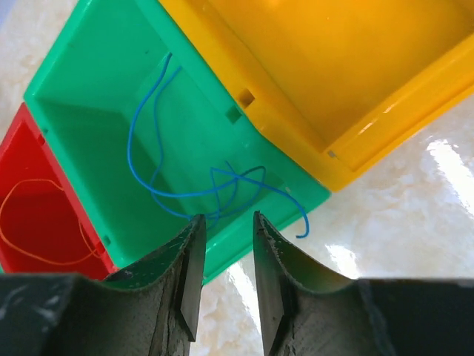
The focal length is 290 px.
> Which vertical line of a 3x3 composition grid lies closer to the yellow bin at (336, 79): right or left?
Right
> If someone blew on the yellow bin at (336, 79) from the side facing away from the middle of the photo, which way would it drift in the image, left or right?
Left
